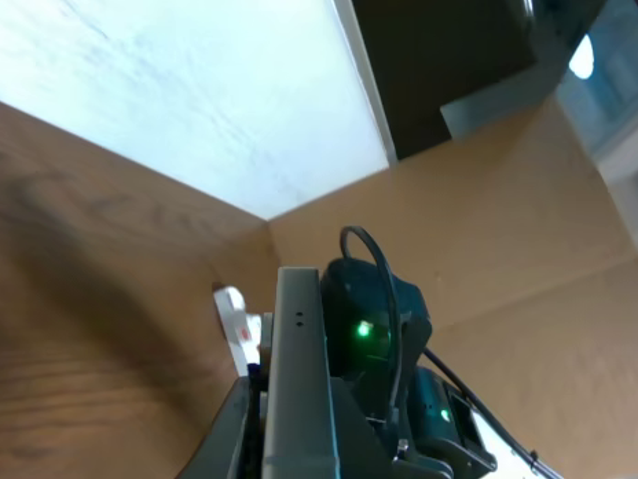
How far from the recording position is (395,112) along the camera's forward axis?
1.00 meters

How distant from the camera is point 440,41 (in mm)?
780

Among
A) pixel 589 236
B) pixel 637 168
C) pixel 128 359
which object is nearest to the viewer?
pixel 128 359

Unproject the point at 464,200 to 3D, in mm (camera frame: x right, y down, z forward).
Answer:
(343, -93, 1073)

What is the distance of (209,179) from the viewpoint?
2.757 feet

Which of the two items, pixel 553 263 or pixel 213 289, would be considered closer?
pixel 213 289

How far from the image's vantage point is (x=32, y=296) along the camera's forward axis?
0.40 meters

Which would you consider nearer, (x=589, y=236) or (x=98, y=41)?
(x=98, y=41)

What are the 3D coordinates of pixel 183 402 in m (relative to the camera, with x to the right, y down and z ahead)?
(-0.173, 0.208, 0.561)

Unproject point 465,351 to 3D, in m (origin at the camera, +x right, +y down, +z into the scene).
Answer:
(0.336, 0.258, 1.036)

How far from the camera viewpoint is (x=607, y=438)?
36.62 inches

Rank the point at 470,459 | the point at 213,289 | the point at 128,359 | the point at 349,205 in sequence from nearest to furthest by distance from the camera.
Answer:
the point at 470,459
the point at 128,359
the point at 213,289
the point at 349,205

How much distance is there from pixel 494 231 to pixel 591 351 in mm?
322

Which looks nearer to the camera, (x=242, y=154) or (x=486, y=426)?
(x=486, y=426)

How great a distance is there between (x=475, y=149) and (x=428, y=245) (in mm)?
255

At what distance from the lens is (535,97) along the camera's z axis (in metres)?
1.06

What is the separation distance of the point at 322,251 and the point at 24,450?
866 millimetres

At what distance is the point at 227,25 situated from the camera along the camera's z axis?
48.6cm

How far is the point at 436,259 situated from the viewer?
107.6 centimetres

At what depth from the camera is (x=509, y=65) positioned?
0.98 metres

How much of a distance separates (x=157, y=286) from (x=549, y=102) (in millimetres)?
953

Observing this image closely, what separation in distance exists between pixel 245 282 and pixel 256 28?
1.750ft

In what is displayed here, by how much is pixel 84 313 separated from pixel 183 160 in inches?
13.49
